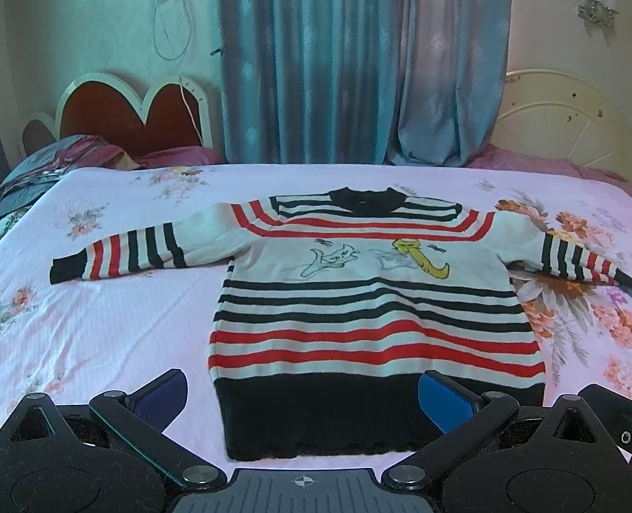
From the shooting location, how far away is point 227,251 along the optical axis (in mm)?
536

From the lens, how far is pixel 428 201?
2.293ft

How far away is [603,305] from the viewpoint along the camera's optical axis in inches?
17.41

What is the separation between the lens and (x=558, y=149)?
1.742 meters

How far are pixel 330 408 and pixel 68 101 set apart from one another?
7.422 feet

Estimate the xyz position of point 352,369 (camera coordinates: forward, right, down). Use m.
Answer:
(0.369, 0.040, 0.122)

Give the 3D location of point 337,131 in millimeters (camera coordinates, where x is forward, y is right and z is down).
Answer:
(1741, 111, -646)

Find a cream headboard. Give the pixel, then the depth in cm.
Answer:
(567, 118), 162.8 cm

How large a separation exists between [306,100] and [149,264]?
4.611 ft

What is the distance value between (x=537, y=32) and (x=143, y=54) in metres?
2.190

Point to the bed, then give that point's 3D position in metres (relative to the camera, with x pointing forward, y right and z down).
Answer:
(68, 339), at (0.396, -0.347, 0.109)

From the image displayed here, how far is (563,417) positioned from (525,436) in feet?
0.041

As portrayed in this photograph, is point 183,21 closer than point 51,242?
No

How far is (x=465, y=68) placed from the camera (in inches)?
57.70

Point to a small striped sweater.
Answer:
(370,319)

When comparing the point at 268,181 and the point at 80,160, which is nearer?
the point at 268,181

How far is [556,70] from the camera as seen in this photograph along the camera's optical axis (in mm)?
1486

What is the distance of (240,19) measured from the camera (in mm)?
1438

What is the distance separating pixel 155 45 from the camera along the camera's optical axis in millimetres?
1529

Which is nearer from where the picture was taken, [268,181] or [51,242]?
[51,242]

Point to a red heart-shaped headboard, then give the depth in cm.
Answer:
(134, 113), 169.4 cm
